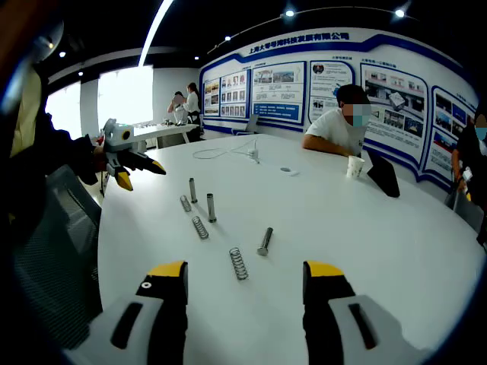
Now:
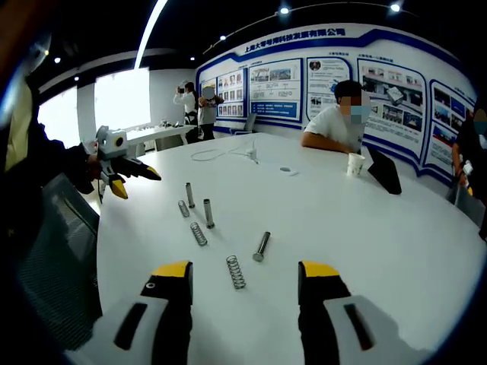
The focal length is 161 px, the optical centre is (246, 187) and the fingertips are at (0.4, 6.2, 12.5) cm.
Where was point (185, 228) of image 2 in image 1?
[186, 222]
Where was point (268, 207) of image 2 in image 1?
[269, 205]
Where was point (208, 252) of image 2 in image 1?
[210, 245]
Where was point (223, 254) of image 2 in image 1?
[225, 246]
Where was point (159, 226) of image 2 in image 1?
[161, 219]
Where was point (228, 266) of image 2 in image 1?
[231, 258]
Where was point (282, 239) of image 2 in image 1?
[284, 236]
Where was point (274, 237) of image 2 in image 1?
[276, 233]
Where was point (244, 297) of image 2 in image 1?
[246, 290]
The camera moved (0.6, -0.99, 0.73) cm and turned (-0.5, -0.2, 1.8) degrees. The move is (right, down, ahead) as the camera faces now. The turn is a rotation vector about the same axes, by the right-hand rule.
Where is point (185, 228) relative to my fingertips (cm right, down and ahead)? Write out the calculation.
Same point in image 1: (186, 222)
Lens distortion: small
Corrected for the turn = (186, 222) rotated by (0.5, 0.2, -1.8) degrees = (188, 222)
Parallax in y = 222 − 228 = -6 px, too small to triangulate
Depth by eye ≈ 28.8 cm
Right of the camera ≈ -11.8 cm
Down from the camera ≈ 7.9 cm
Offset = (right, down, depth) − fingertips = (-11.8, 7.9, 28.8) − (0.4, 6.2, 12.5) = (-12.2, 1.7, 16.3) cm
Between the fingers? no
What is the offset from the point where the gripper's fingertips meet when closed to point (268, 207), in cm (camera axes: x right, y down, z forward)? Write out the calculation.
Same point in image 1: (269, 205)
Lens distortion: small
Corrected for the turn = (269, 205) rotated by (0.5, 0.2, -1.8) degrees = (270, 203)
Parallax in y = 203 − 207 = -4 px, too small to triangulate
Depth by eye ≈ 35.2 cm
Right of the camera ≈ 4.9 cm
Down from the camera ≈ 4.5 cm
Offset = (right, down, depth) − fingertips = (4.9, 4.5, 35.2) − (0.4, 6.2, 12.5) = (4.5, -1.7, 22.7) cm
Between the fingers? no
